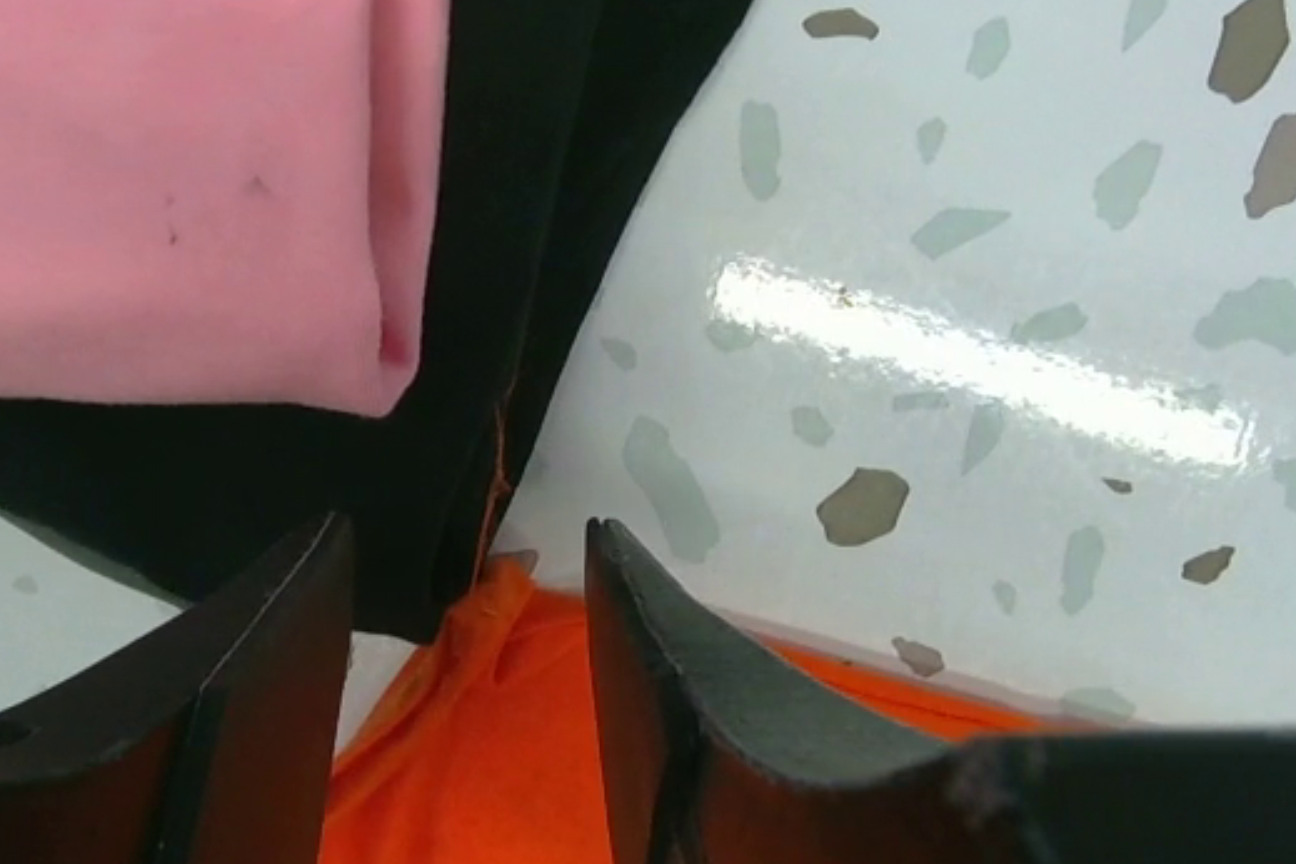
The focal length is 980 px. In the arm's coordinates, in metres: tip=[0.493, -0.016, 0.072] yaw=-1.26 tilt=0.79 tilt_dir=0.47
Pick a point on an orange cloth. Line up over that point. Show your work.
Orange cloth: pixel (463, 842)
Going straight down, the gripper lands at: (496, 501)
Error right in the picture ≈ -0.011 m
Error up in the picture ≈ -0.081 m
Picture right, in the arm's axes = (cos(yaw), sin(yaw)) = (cos(-1.26), sin(-1.26)) = (0.306, -0.952)
Picture up, in the arm's axes = (-sin(yaw), cos(yaw)) = (0.952, 0.306)
Move = error right × picture right + error up × picture up = -0.011 × (0.306, -0.952) + (-0.081) × (0.952, 0.306) = (-0.080, -0.014) m
Goal = tip + move = (0.493, -0.016) + (-0.080, -0.014) = (0.413, -0.030) m
Distance to move = √((-0.080)² + (-0.014)²) = 0.081 m
Lined up before moving (within 0.02 m)? 0.081 ≥ 0.02, so no
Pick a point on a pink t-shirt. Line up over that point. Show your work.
Pink t-shirt: pixel (73, 43)
Going straight down, the gripper lands at: (496, 501)
Error right in the picture ≈ -0.058 m
Error up in the picture ≈ 0.073 m
Picture right, in the arm's axes = (cos(yaw), sin(yaw)) = (cos(-1.26), sin(-1.26)) = (0.306, -0.952)
Picture up, in the arm's axes = (-sin(yaw), cos(yaw)) = (0.952, 0.306)
Move = error right × picture right + error up × picture up = -0.058 × (0.306, -0.952) + 0.073 × (0.952, 0.306) = (0.052, 0.078) m
Goal = tip + move = (0.493, -0.016) + (0.052, 0.078) = (0.545, 0.062) m
Distance to move = √(0.052² + 0.078²) = 0.094 m
Lined up before moving (within 0.02 m)? 0.094 ≥ 0.02, so no
